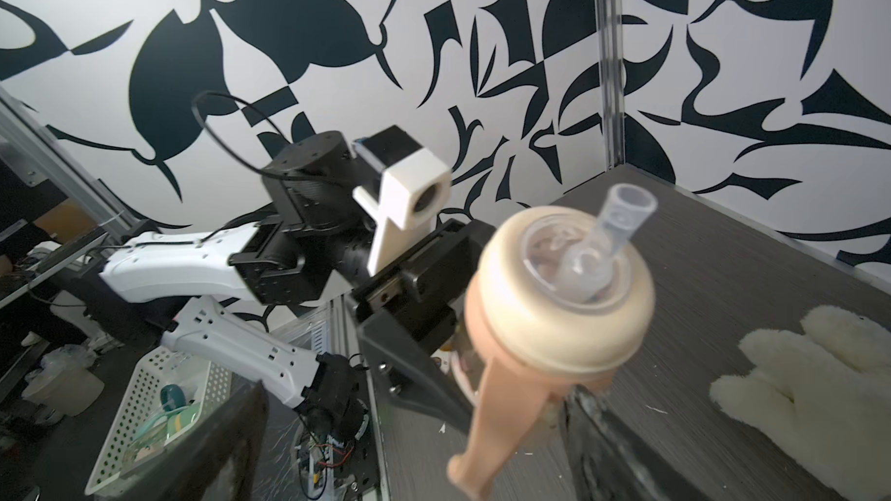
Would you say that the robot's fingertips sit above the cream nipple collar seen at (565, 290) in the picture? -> no
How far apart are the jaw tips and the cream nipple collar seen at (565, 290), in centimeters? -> 5.3 cm
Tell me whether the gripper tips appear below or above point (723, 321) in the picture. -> below
